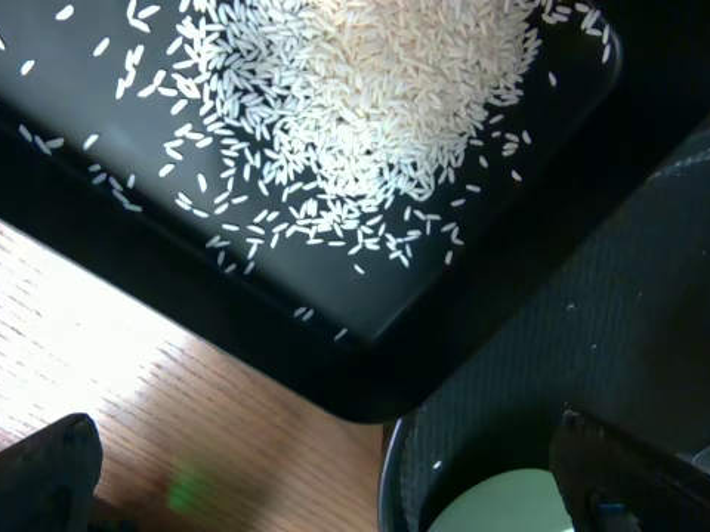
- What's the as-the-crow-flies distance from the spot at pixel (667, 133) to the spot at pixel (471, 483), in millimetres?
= 198
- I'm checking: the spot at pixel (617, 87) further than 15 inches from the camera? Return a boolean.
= false
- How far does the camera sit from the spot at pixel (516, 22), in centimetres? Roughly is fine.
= 18
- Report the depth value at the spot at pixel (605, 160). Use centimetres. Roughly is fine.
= 19
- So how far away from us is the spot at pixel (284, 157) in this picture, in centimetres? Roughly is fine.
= 18
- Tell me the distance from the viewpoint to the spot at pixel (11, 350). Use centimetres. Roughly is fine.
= 19
